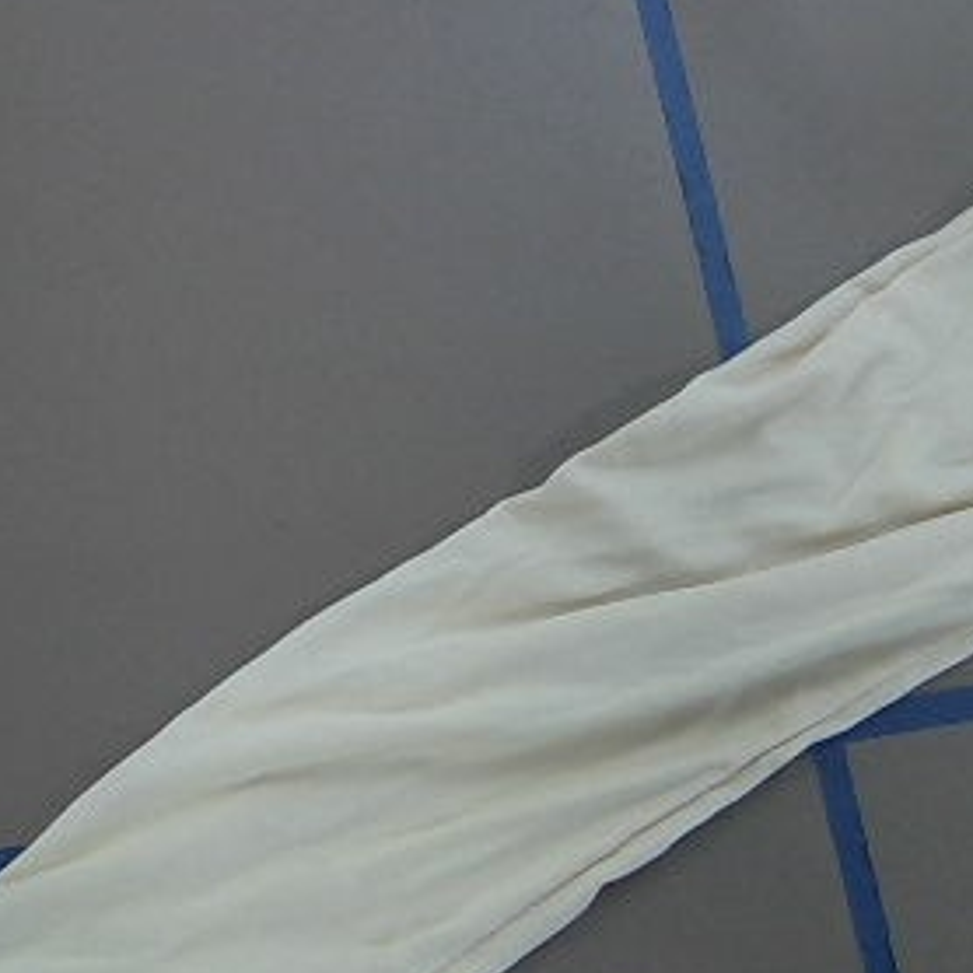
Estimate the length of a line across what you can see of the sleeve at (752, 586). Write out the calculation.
True size ≈ 10.4 cm
Opposite edges: (632, 422), (854, 724)
Size in the image = √((854 − 632)² + (724 − 422)²) = 375 px
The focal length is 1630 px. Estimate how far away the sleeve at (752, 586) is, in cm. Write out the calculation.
Distance = focal length × true size ÷ size in the image = 1630 × 10.4 ÷ 375 = 45.2 cm
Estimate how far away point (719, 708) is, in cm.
44.9
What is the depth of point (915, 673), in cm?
46.2
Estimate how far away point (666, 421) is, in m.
0.462
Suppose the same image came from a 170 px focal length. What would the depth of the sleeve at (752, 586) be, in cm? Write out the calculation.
Distance = focal length × true size ÷ size in the image = 170 × 10.4 ÷ 375 = 4.7 cm
